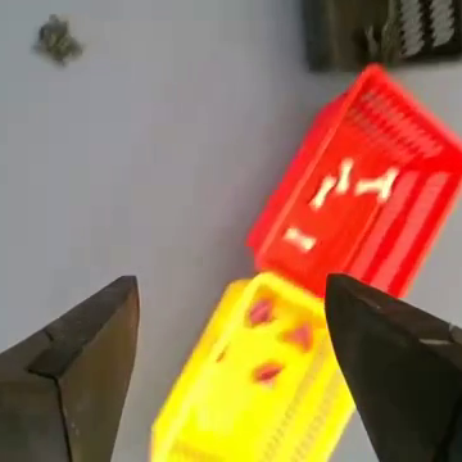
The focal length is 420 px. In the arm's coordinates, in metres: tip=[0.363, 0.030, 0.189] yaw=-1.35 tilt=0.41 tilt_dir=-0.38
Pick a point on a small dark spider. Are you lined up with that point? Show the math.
Small dark spider: at (57, 44)
Spot straight below the gripper: (141, 250)
Gap right in the picture: about -0.057 m
Gap up in the picture: about 0.137 m
Picture right, in the arm's axes = (cos(yaw), sin(yaw)) = (cos(-1.35), sin(-1.35)) = (0.219, -0.976)
Picture up, in the arm's axes = (-sin(yaw), cos(yaw)) = (0.976, 0.219)
Move = gap right * picture right + gap up * picture up = -0.057 * (0.219, -0.976) + 0.137 * (0.976, 0.219) = (0.121, 0.086) m
New position = tip + move = (0.363, 0.030) + (0.121, 0.086) = (0.484, 0.116) m
Distance to move = sqrt(0.121^2 + 0.086^2) = 0.148 m
Lined up (within 0.02 m)? 0.148 >= 0.02, so no
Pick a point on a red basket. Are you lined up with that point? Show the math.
Red basket: at (362, 199)
Spot straight below the gripper: (141, 250)
Gap right in the picture: about 0.180 m
Gap up in the picture: about 0.039 m
Picture right, in the arm's axes = (cos(yaw), sin(yaw)) = (cos(-1.35), sin(-1.35)) = (0.219, -0.976)
Picture up, in the arm's axes = (-sin(yaw), cos(yaw)) = (0.976, 0.219)
Move = gap right * picture right + gap up * picture up = 0.180 * (0.219, -0.976) + 0.039 * (0.976, 0.219) = (0.077, -0.167) m
New position = tip + move = (0.363, 0.030) + (0.077, -0.167) = (0.440, -0.137) m
Distance to move = sqrt(0.077^2 + (-0.167)^2) = 0.184 m
Lined up (within 0.02 m)? 0.184 >= 0.02, so no
